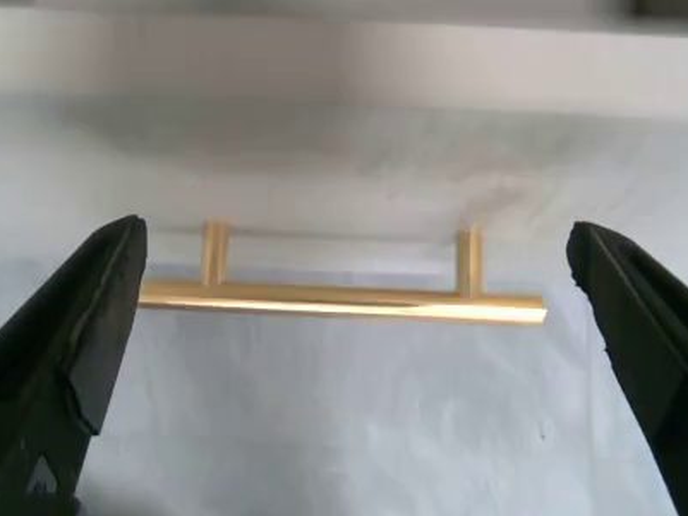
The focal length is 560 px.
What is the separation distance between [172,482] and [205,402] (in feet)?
0.128

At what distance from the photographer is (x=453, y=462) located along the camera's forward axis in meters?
0.275

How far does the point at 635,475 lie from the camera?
0.903 ft

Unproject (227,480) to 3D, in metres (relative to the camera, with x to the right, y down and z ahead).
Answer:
(-0.055, 0.105, 0.262)

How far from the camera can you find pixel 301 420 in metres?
0.270

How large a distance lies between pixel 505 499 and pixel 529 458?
23 mm

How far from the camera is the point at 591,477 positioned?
277 millimetres

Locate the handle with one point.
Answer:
(340, 300)

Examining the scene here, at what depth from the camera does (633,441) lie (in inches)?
10.80

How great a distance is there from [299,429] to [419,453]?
0.195 feet

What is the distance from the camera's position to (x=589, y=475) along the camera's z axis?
277 mm

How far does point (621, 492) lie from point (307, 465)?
150 mm

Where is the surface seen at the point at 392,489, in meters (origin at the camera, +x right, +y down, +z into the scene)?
(0.022, 0.109, 0.265)

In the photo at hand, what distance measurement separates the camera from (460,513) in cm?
26.4

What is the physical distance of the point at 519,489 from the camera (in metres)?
0.271
